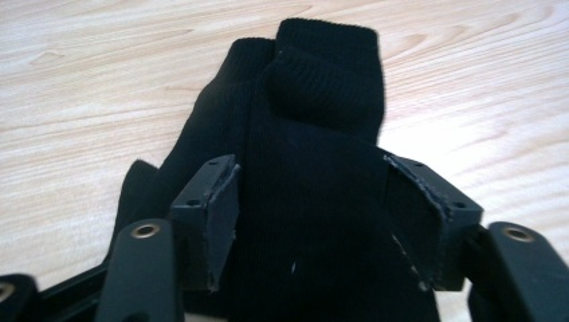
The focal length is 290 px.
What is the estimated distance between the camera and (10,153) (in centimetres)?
16.6

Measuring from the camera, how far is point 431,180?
82 mm

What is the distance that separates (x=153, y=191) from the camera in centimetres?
12.4

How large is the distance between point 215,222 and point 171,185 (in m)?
0.058

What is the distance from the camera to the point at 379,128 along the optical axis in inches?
6.59

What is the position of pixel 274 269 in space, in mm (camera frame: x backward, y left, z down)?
(-100, 4, 37)

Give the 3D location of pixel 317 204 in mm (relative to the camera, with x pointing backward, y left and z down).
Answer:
(-112, -12, 17)

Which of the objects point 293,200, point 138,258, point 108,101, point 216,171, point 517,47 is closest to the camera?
point 138,258

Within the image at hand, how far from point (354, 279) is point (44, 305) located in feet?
0.283

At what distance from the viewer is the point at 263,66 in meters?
0.169

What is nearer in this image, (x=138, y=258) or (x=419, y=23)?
(x=138, y=258)

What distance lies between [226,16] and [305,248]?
203mm

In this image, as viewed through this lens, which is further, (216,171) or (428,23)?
(428,23)

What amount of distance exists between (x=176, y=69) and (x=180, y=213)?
0.527 ft

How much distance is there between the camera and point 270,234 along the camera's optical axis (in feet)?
0.345

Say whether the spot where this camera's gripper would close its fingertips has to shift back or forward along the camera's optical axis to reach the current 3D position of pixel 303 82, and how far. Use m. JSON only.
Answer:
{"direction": "forward", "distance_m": 0.029}

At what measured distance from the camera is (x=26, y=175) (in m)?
0.158

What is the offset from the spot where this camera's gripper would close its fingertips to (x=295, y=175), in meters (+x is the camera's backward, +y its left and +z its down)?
(-0.004, 0.005, -0.002)

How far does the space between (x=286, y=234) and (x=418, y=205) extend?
0.046m

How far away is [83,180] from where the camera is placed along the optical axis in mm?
156

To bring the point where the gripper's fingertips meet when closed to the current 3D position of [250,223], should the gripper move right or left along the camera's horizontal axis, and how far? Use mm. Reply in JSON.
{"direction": "left", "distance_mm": 22}

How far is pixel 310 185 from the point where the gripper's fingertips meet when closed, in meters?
0.004

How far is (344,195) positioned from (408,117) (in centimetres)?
9.1

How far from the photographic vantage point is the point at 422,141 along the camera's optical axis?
16.9cm

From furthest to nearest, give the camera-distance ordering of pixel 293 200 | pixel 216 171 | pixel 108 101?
pixel 108 101, pixel 293 200, pixel 216 171

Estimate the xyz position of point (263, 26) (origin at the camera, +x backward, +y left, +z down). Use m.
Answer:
(-0.226, 0.017, -0.105)
